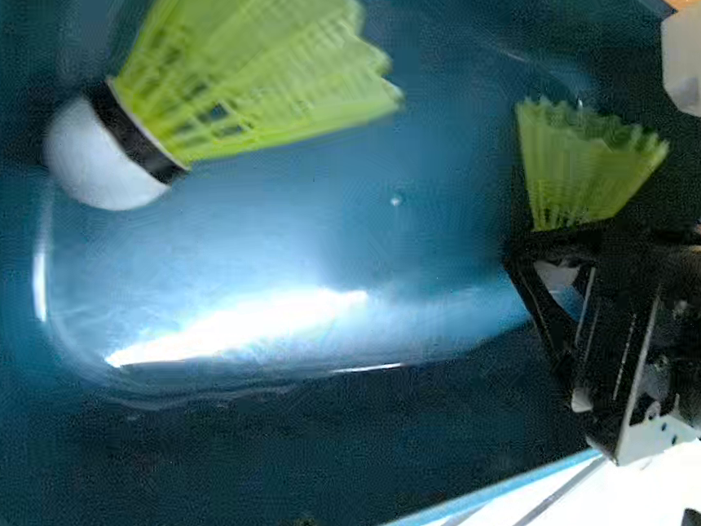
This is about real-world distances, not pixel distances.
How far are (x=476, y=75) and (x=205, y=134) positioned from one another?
120mm

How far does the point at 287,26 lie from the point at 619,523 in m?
0.374

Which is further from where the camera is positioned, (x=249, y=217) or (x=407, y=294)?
(x=407, y=294)

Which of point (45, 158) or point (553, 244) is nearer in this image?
point (45, 158)

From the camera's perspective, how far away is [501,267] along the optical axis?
0.248 m

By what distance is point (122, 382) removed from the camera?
18.1 centimetres

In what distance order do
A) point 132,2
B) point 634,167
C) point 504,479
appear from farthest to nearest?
point 634,167 > point 504,479 > point 132,2

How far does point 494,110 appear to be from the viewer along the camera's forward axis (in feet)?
0.734

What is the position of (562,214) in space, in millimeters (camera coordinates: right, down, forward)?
(94, -20, 228)

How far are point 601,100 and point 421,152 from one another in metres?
0.097

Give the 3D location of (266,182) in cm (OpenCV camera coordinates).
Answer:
(-2.5, -2.5, 18.7)

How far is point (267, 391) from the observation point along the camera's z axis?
0.666 ft

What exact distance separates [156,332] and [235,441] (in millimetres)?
39

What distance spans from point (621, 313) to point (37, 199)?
162 mm

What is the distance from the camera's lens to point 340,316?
8.34 inches

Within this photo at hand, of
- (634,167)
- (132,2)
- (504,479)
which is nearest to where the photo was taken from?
(132,2)

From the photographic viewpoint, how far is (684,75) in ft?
0.512

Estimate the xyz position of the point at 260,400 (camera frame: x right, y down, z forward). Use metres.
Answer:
(-0.027, 0.043, 0.200)

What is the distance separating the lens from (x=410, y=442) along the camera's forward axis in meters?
0.195

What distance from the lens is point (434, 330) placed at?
9.33 inches

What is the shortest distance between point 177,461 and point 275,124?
3.66 inches

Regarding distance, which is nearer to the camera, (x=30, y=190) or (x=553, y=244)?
(x=30, y=190)

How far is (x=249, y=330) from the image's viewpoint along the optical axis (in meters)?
0.196
